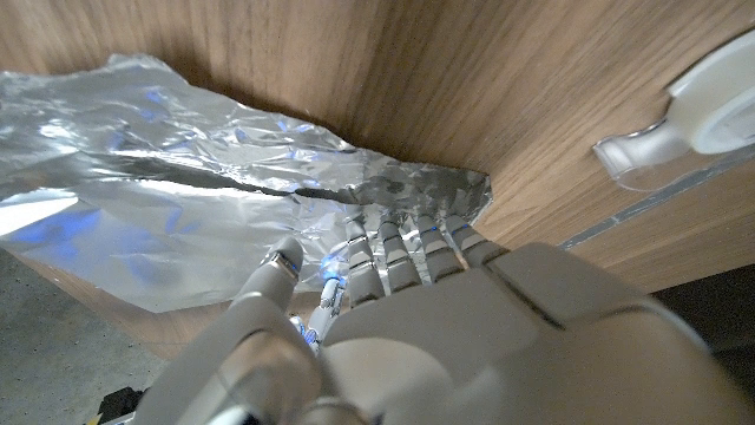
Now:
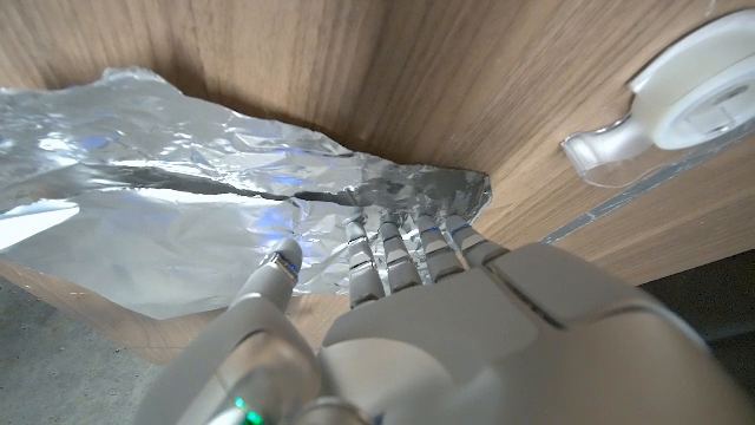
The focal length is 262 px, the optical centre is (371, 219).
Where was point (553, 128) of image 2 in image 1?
[586, 131]
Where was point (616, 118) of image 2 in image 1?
[650, 123]
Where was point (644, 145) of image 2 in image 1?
[680, 150]
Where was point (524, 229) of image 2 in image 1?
[546, 232]
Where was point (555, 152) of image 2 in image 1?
[585, 156]
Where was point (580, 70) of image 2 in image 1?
[620, 74]
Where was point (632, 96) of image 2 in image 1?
[670, 100]
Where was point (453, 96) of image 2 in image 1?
[490, 98]
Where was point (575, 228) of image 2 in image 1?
[597, 232]
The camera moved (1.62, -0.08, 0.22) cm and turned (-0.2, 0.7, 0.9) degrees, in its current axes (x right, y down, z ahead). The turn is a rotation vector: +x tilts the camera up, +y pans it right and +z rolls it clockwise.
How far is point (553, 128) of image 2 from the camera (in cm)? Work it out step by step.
Match in image 1: (586, 131)
Lens distortion: small
With the camera's turn undone = (586, 131) rotated by (0.2, -0.7, -0.9) degrees = (580, 128)
Disparity in x = 580 - 553 = 27 px
Pixels from centre = 580 - 371 = 209 px
Depth = (focal length · move right - pixels from centre · move ahead) / disparity = (262 · 1.62 - 209 · 0.22) / 27 = (424.44 - 45.98) / 27 = 378.46 / 27 = 14.0 cm
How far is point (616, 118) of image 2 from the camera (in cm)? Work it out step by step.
Match in image 1: (650, 123)
Lens distortion: small, but non-square pixels can throw off triangulation
Depth ≈ 13.8 cm
